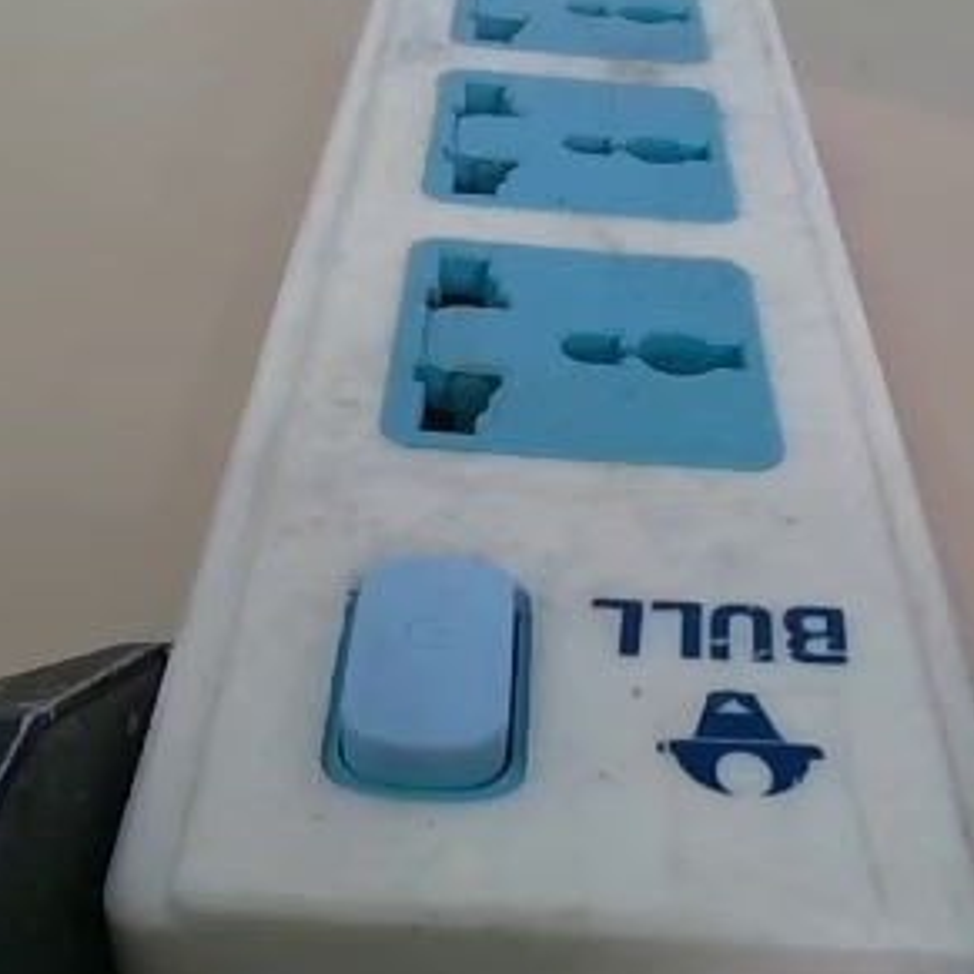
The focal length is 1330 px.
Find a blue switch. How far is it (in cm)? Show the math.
Location: (426, 687)
Edge pixels: (341, 672), (521, 678)
Span in the image = √((521 - 341)² + (678 - 672)²) = 180 px
True span ≈ 1.1 cm
Depth = focal length · true span / span in the image = 1330 · 1.1 / 180 = 8.1 cm
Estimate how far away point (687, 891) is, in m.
0.076
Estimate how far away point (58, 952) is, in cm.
7.3
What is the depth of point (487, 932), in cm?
7.4
